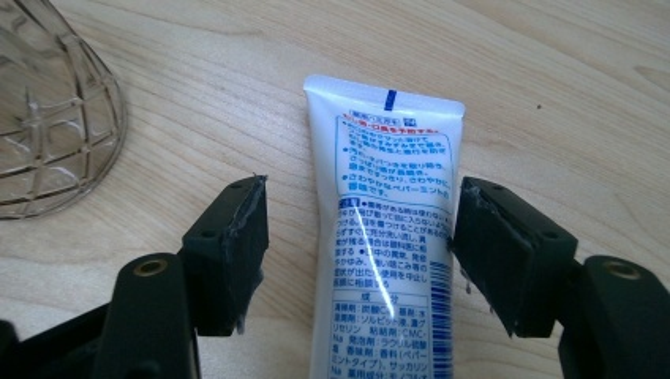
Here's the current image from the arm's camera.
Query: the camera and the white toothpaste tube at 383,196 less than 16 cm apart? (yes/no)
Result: yes
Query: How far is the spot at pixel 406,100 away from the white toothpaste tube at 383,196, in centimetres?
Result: 4.2
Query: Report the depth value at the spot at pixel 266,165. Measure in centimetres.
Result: 13.0
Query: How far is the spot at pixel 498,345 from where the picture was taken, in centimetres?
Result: 11.9
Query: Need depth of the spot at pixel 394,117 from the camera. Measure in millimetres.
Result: 104
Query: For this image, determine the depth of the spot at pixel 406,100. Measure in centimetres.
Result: 11.1
